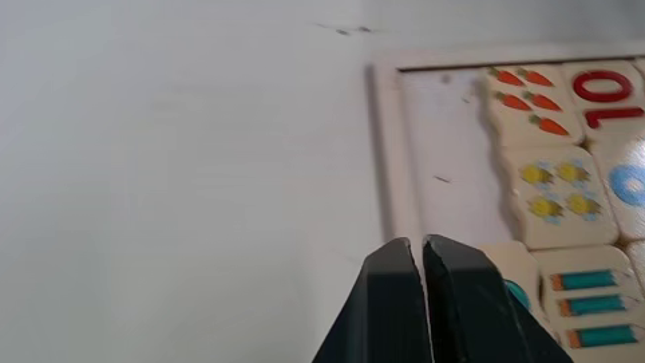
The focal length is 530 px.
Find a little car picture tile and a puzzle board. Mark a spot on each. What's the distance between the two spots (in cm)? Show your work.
Little car picture tile: at (560, 200), depth ≈ 15.6 cm
Puzzle board: at (613, 173), depth ≈ 16.2 cm
Gap in the image plane ≈ 2.0 cm
Depth gap = 16.2 - 15.6 = 0.6 cm
Distance = √(gap in the image plane² + depth gap²) = √(2.0² + 0.6²) = 2.1 cm
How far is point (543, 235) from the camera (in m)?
0.150
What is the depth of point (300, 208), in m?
0.160
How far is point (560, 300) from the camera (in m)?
0.140
